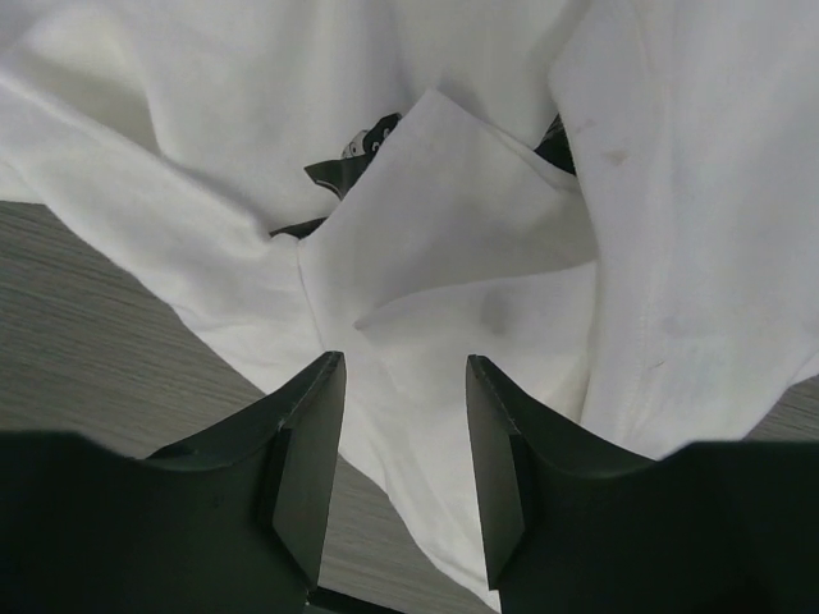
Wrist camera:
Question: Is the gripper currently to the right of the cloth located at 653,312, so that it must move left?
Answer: no

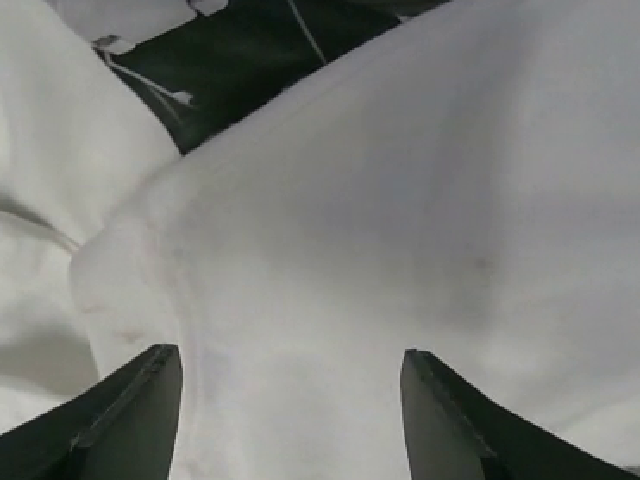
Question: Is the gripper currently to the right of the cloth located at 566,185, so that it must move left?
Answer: no

